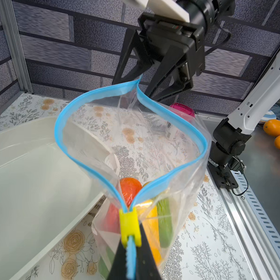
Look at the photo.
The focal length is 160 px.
Of the surface at (104, 264) and the surface at (39, 57), the one with the larger depth is the surface at (39, 57).
Taking depth into account, the surface at (269, 99) and the surface at (104, 264) are 50 cm apart.
The picture puts the surface at (66, 32) at a depth of 56 cm.
From where the picture was taken, the surface at (269, 194) is about 52 cm away.
Relative to the camera, the surface at (261, 110) sits at a depth of 42 cm.
